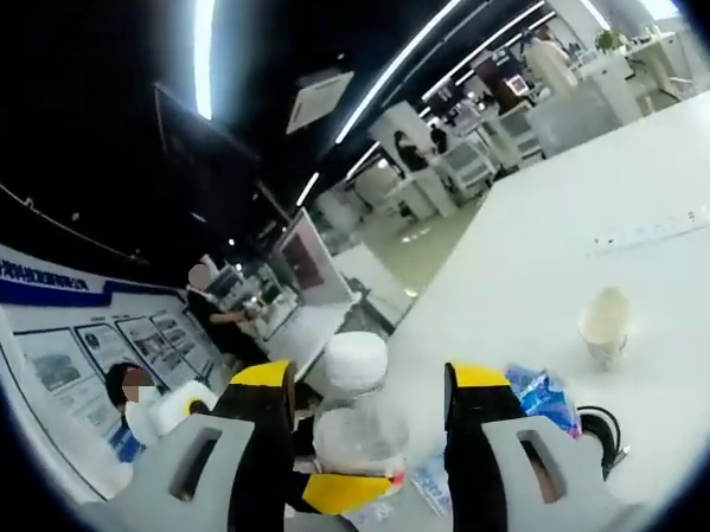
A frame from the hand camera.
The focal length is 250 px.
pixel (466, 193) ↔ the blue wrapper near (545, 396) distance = 3.261 m.
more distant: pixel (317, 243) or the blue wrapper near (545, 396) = Pixel (317, 243).
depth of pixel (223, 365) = 3.732 m.
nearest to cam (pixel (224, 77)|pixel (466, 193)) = Pixel (224, 77).
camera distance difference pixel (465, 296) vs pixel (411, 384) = 0.103 m.
